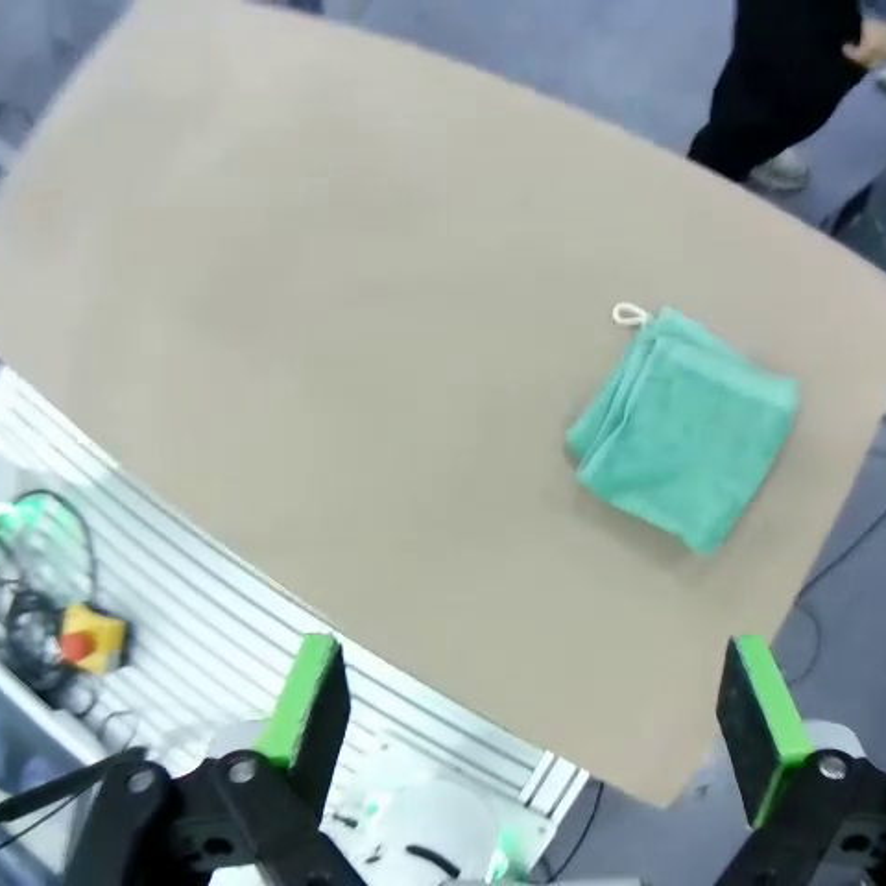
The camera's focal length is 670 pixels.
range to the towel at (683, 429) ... 60.7 centimetres
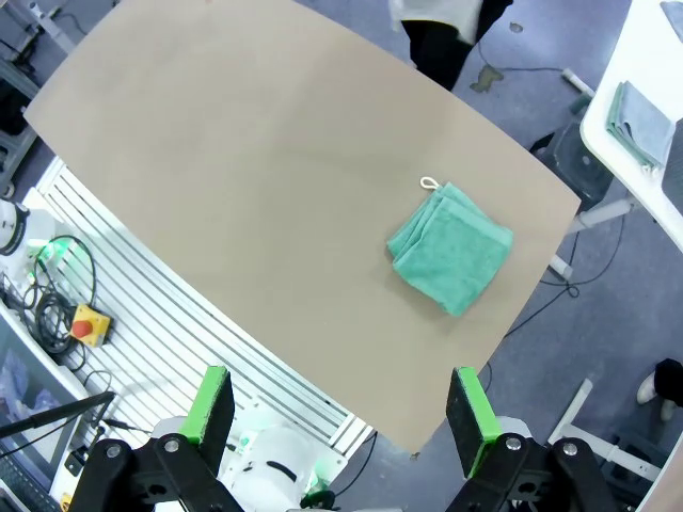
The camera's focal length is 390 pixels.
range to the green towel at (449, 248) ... 64.2 centimetres
